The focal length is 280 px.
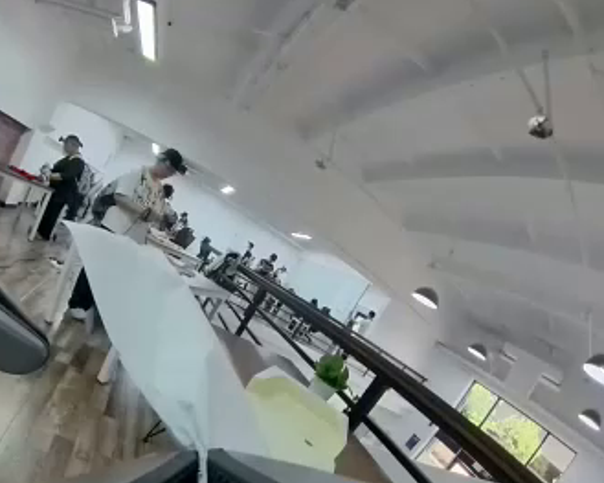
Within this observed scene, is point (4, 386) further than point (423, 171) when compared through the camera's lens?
No

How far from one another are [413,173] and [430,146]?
2.176ft

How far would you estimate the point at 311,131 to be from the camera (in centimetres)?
471.8

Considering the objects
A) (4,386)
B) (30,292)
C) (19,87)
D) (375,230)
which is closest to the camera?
(4,386)

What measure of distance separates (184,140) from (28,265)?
3155 mm

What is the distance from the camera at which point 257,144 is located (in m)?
4.791

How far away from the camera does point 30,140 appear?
326.4 cm

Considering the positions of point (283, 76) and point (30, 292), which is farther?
point (283, 76)

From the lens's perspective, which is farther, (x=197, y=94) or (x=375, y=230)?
(x=375, y=230)

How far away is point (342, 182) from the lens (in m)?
5.346

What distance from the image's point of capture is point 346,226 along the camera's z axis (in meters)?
5.548

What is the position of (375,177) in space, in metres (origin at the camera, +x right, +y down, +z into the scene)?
(1.259, -1.098, 5.094)

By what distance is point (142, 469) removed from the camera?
0.196 feet

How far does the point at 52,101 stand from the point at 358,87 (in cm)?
458.2

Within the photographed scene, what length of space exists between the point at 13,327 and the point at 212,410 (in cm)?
11.4

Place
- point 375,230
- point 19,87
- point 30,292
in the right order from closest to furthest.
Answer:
1. point 30,292
2. point 19,87
3. point 375,230

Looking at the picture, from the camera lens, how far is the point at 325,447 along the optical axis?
0.659 metres

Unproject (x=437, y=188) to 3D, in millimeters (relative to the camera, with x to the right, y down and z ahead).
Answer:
(2072, -848, 4475)

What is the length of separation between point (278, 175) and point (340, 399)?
432.7 cm

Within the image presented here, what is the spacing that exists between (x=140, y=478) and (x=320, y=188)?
531.6cm

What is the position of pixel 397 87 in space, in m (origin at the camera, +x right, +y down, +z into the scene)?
(1.154, -1.766, 3.297)

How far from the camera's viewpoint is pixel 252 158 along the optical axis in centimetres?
480.2

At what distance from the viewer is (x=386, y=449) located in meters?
0.850
